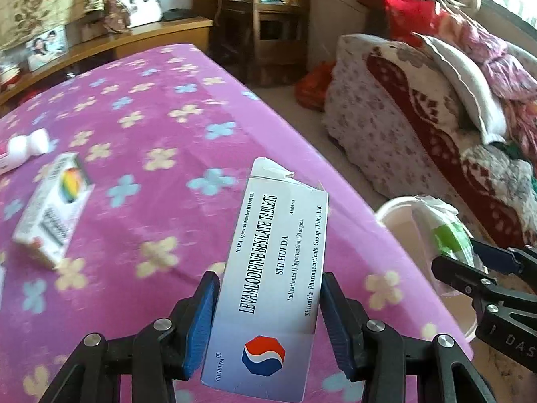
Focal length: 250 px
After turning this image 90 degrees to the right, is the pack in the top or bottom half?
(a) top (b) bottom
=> b
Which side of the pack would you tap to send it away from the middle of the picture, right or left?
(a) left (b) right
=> a
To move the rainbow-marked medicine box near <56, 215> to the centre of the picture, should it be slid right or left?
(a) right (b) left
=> a
